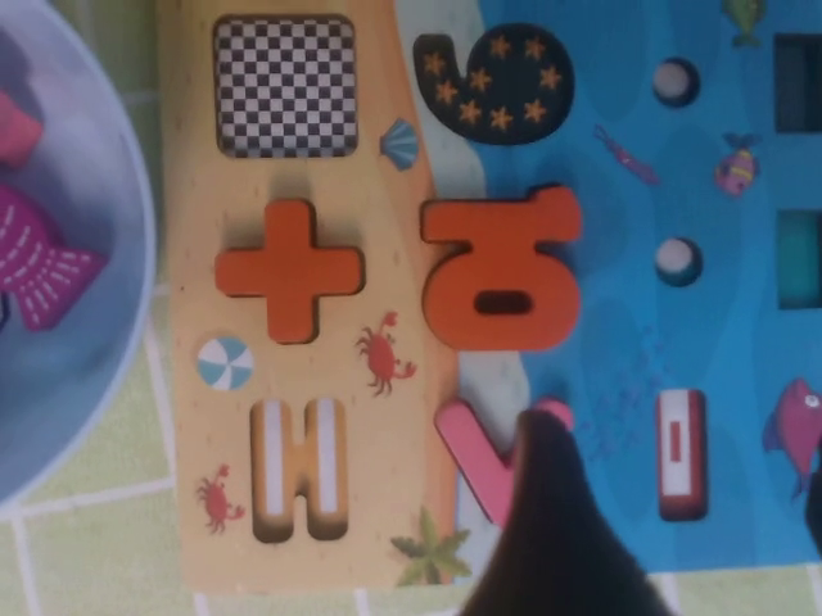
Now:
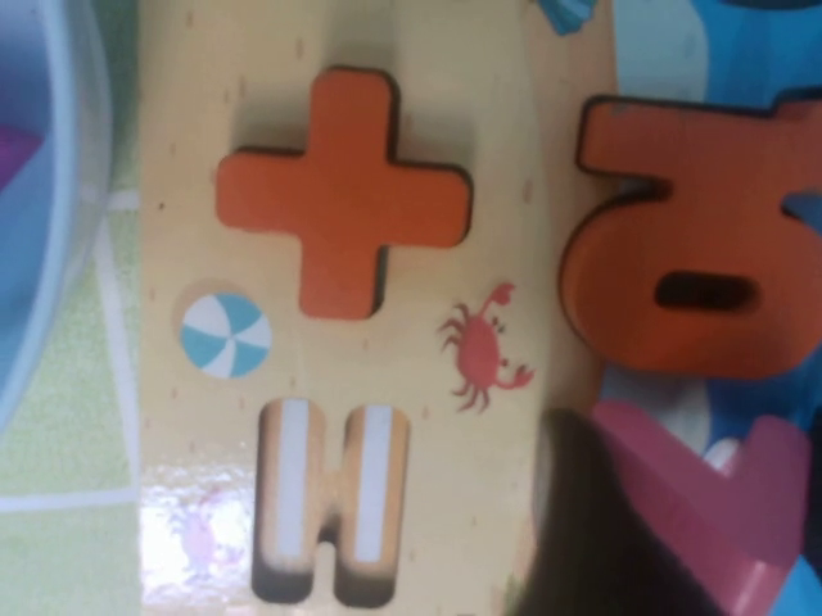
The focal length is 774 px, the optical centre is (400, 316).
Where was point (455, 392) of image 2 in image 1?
[370, 384]
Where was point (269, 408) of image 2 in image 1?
[255, 408]
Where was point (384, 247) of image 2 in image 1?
[316, 297]
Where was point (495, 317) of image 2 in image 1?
[388, 334]
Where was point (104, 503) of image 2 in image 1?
[152, 490]
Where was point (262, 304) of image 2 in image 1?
[246, 341]
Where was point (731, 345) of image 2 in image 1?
[525, 331]
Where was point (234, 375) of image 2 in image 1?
[232, 388]
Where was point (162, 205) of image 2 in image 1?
[182, 288]
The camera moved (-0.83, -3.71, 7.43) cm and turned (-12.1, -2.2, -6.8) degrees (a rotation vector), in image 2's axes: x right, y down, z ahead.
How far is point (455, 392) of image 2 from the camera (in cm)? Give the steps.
In image 1: (370, 384)
Lens distortion: small
Corrected for the turn = (370, 384) rotated by (12.1, 2.2, 6.8) degrees = (402, 218)
Disparity in y = 218 - 392 = -174 px
Pixels from centre = 218 - 316 = -98 px
Depth = (focal length * move down - pixels from centre * move ahead) / disparity = (774 * (-3.71) - (-98) * 7.43) / (-174) = (-2871.54 - (-728.14)) / (-174) = -2143.4 / (-174) = 12.3 cm
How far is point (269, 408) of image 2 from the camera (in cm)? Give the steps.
In image 1: (255, 408)
Lens distortion: small
Corrected for the turn = (255, 408) rotated by (12.1, 2.2, 6.8) degrees = (286, 228)
Disparity in y = 228 - 408 = -180 px
Pixels from centre = 228 - 316 = -88 px
Depth = (focal length * move down - pixels from centre * move ahead) / disparity = (774 * (-3.71) - (-88) * 7.43) / (-180) = (-2871.54 - (-653.84)) / (-180) = -2217.7 / (-180) = 12.3 cm
